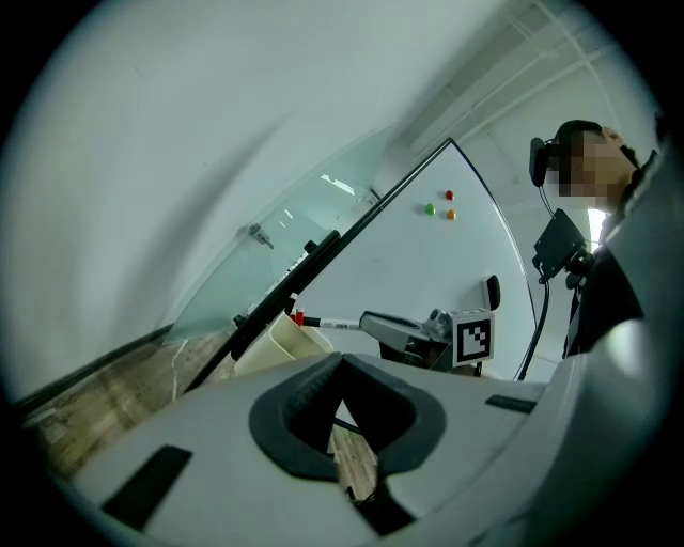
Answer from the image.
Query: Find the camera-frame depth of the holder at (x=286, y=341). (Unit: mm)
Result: 236 mm.
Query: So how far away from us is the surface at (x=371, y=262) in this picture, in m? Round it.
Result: 0.32 m.
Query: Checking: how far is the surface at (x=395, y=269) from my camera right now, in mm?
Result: 334 mm.
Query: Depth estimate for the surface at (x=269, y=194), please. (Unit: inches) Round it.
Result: 29 in.
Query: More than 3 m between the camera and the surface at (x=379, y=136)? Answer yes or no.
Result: No.
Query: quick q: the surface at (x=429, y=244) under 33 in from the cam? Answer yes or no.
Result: Yes.
